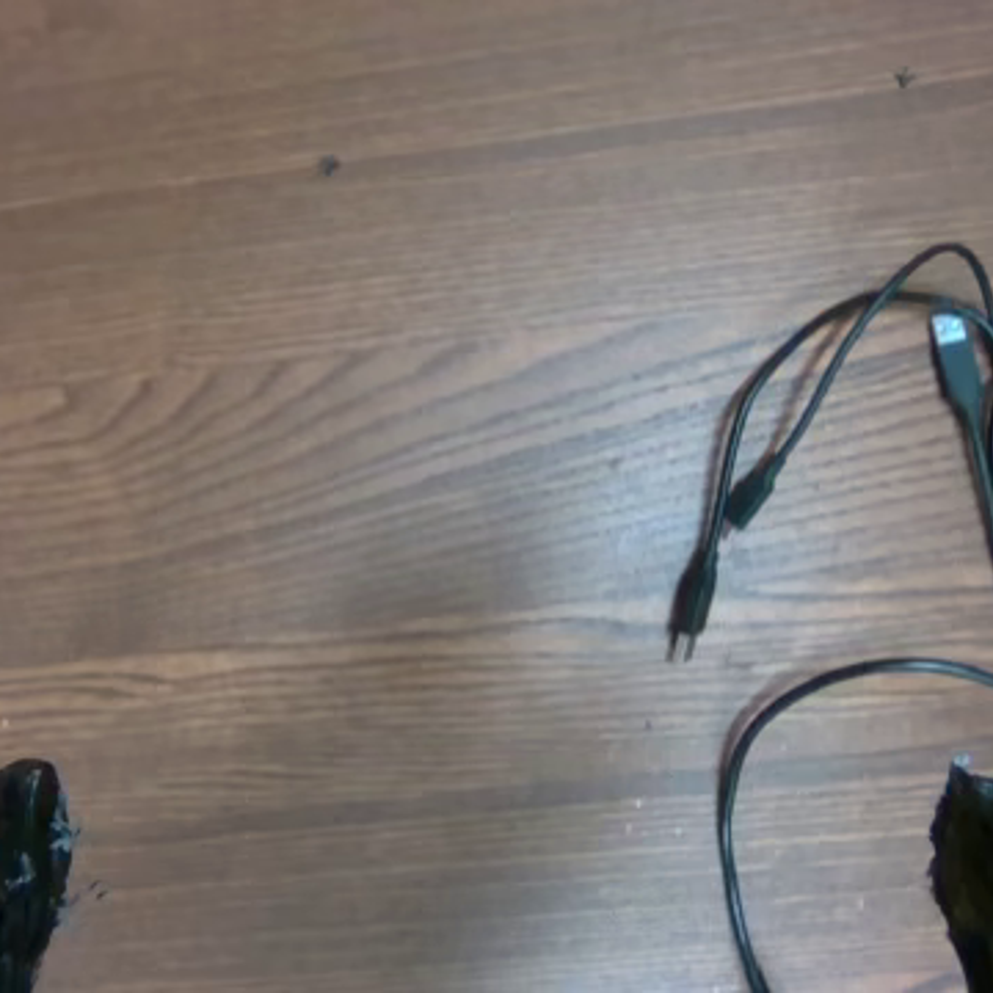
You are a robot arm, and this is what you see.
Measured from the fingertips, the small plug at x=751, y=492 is 31 cm away.
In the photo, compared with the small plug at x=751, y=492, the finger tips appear lower.
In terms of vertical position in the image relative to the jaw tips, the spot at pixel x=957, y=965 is further down.
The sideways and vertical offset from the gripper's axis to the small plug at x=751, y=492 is 10 cm to the right and 9 cm down.
